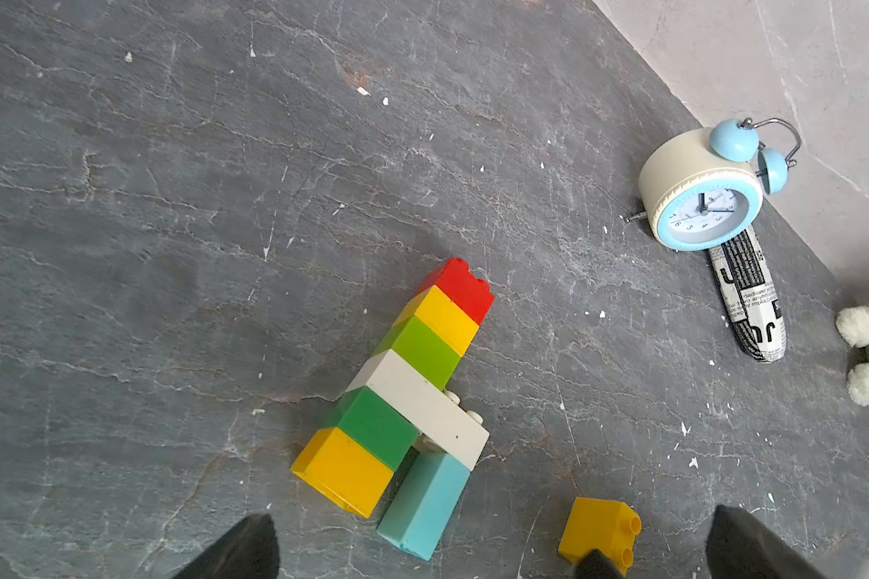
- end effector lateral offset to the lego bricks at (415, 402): 1.4 inches to the left
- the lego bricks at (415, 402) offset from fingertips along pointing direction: 3.9 inches
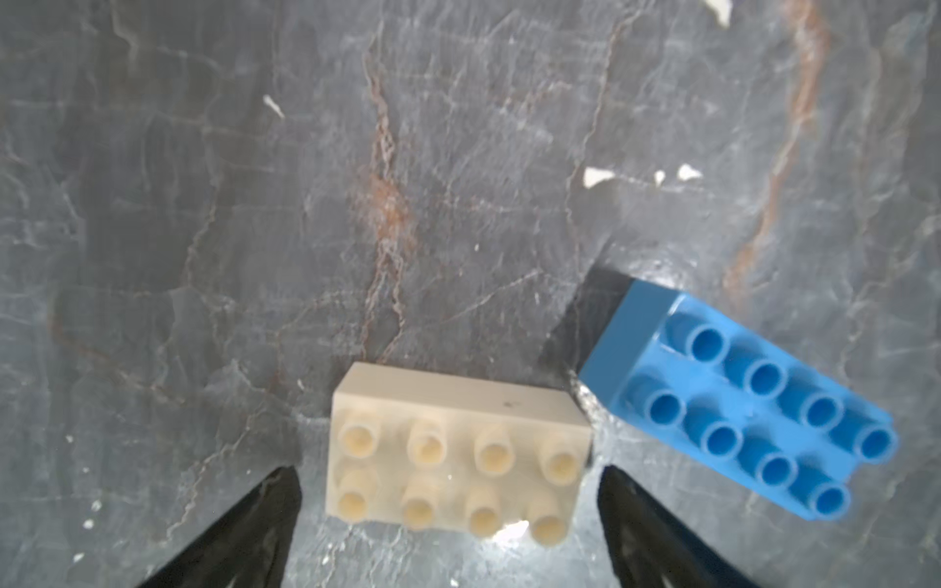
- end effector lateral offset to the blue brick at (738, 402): 2.6 inches to the right
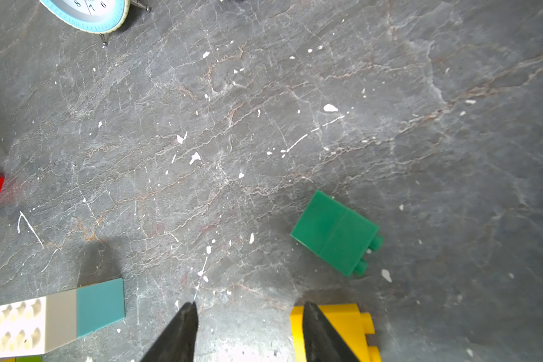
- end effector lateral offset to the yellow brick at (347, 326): 2.0 inches to the right
